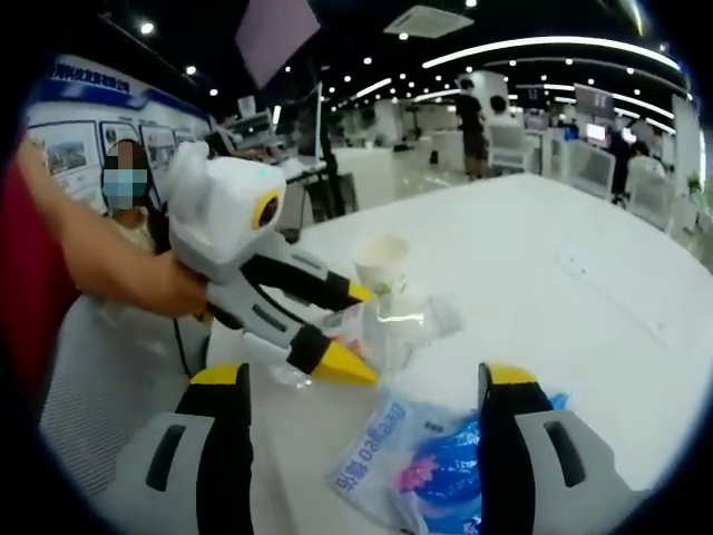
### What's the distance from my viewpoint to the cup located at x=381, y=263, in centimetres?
About 27.0 cm

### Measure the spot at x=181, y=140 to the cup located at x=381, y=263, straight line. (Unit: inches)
About 153.8 in

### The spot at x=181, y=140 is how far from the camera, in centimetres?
About 240.2 cm

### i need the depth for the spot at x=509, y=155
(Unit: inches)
About 83.1 in

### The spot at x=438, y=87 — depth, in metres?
About 4.031 m

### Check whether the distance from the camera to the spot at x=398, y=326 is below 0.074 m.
No

